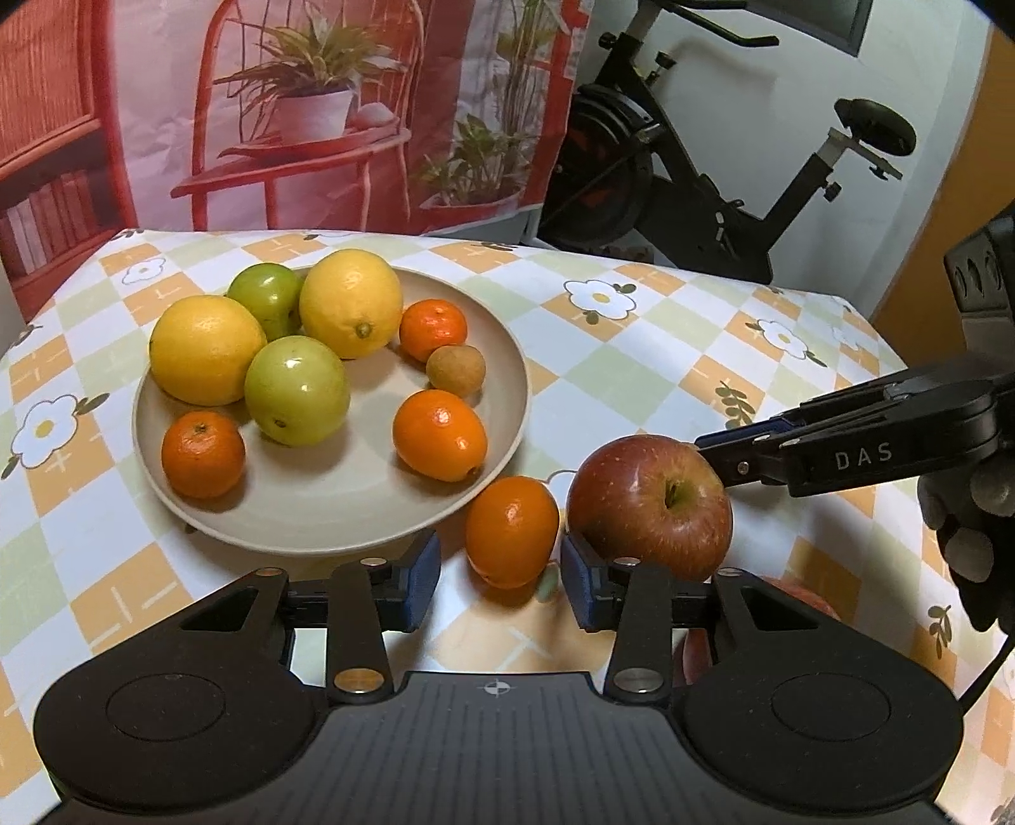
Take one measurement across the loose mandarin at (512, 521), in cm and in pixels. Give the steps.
Real size ≈ 4.2 cm
Edges: (495, 588), (525, 476)
Size in pixels = √((525 - 495)² + (588 - 476)²) = 116 px
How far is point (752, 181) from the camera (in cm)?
111.7
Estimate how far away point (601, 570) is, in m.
0.113
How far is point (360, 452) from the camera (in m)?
0.213
